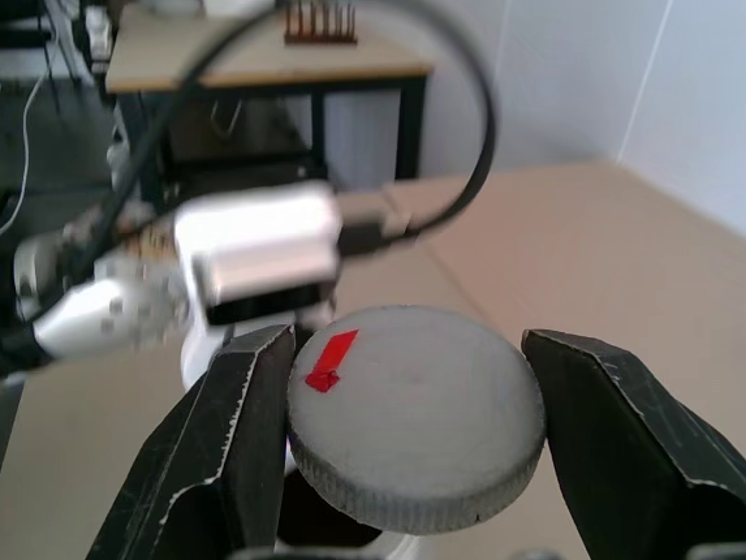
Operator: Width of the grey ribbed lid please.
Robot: 4.4 centimetres
